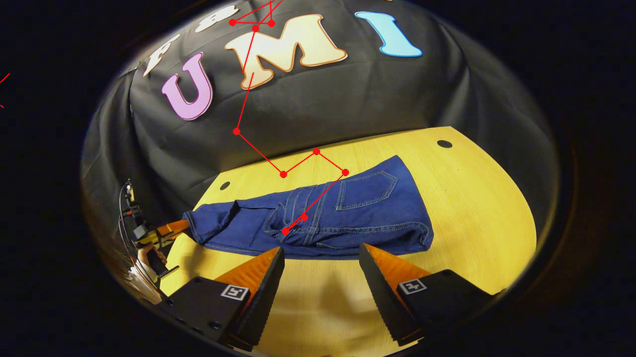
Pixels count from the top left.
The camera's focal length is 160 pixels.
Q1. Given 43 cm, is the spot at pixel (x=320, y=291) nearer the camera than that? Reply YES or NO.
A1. YES.

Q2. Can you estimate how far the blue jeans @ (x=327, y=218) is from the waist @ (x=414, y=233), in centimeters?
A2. About 15.6 cm.

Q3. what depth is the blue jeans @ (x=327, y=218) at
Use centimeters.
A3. About 28.5 cm from the camera.

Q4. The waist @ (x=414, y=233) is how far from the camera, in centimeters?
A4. 19.7 cm, roughly.

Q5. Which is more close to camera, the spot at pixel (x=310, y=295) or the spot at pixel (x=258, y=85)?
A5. The spot at pixel (x=310, y=295) is the nearer one.

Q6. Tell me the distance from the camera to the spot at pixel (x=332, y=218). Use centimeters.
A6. Around 28.3 cm.

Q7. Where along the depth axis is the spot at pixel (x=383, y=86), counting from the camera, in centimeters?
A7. 42.2 cm, roughly.

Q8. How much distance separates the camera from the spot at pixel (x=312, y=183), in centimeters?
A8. 46.3 cm.

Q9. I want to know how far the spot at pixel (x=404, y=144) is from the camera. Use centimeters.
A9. About 48.0 cm.

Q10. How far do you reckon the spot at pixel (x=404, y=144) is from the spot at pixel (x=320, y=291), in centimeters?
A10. Close to 54.0 cm.

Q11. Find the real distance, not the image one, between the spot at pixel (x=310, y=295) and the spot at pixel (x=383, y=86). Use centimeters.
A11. approx 68.2 cm

